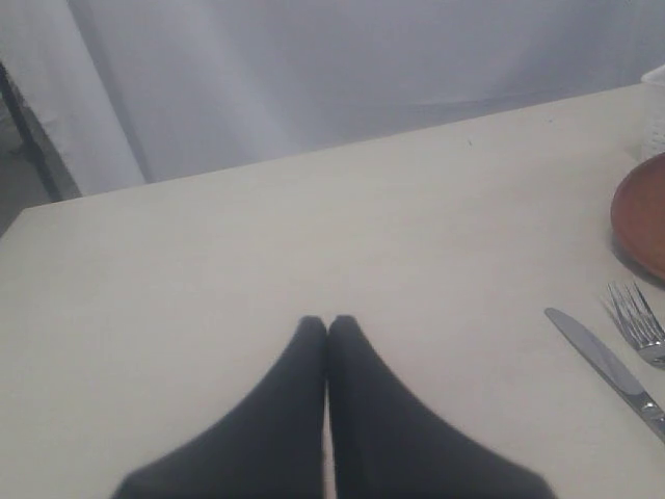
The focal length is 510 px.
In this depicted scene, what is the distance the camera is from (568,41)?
820 millimetres

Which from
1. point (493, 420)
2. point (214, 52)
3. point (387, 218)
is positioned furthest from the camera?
point (214, 52)

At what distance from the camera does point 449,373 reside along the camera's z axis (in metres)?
0.34

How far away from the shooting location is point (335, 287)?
17.12 inches

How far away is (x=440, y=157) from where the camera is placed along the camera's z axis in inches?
24.03

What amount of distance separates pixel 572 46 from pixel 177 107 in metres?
0.64

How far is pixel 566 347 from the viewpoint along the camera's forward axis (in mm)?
340

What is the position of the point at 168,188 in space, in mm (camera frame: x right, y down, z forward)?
(-210, -49, 667)

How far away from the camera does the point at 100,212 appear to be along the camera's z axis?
64.1 centimetres

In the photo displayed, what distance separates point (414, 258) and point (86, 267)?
33.9 cm

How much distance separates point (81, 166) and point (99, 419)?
21.52 inches

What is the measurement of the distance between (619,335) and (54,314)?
46.6 centimetres

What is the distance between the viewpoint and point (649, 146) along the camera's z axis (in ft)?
1.65

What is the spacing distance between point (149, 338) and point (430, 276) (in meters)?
0.24

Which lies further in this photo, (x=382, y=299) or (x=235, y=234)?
(x=235, y=234)

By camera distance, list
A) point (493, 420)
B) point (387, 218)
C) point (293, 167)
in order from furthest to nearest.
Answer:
point (293, 167) → point (387, 218) → point (493, 420)

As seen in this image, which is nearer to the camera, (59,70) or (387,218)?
(387,218)

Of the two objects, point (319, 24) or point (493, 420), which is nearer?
point (493, 420)

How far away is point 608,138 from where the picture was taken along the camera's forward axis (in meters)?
0.58

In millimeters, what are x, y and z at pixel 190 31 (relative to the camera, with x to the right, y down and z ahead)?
(-209, -290, 768)

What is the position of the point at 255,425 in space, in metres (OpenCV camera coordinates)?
(-0.010, 0.027, 0.070)

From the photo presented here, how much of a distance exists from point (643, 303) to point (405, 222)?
0.21 metres

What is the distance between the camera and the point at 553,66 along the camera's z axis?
2.765 feet
